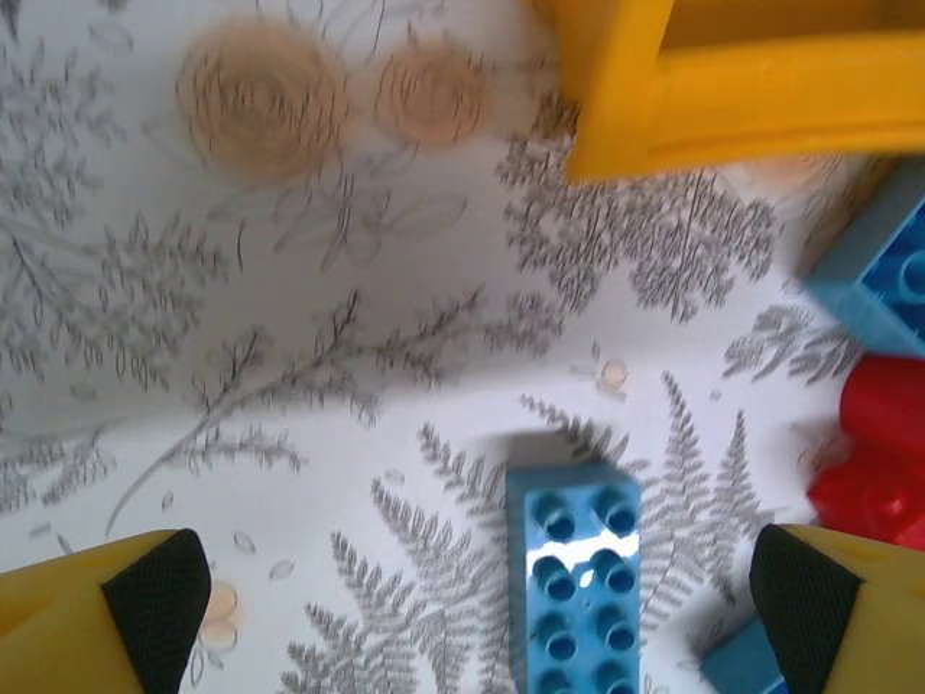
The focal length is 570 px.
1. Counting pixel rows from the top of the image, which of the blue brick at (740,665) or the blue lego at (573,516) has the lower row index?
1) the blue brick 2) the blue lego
2
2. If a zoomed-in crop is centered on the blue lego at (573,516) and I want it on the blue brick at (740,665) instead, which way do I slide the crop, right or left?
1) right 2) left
1
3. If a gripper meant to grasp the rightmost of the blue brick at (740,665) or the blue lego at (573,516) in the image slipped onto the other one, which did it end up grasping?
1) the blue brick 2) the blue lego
2
